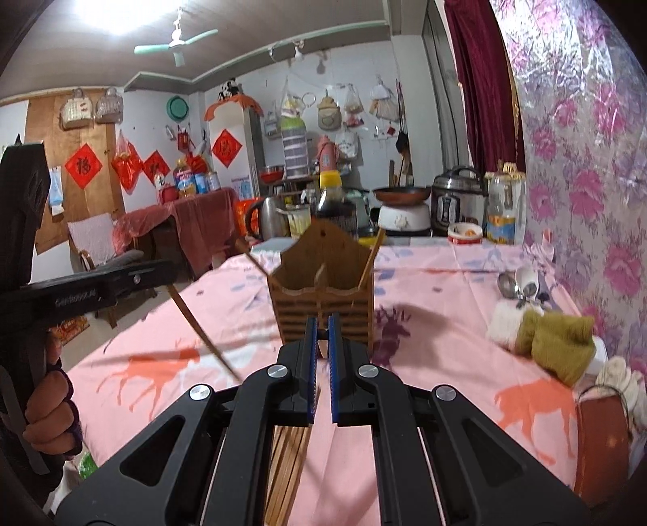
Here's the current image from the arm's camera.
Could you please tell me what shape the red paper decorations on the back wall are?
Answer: Diamond-shaped
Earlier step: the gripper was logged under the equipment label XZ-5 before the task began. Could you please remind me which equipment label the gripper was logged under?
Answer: The gripper was logged under the label XZ-5.
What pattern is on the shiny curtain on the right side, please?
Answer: Pink and purple flowers
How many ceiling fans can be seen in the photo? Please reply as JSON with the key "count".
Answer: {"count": 1}
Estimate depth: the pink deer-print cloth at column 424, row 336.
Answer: ~36.4 cm
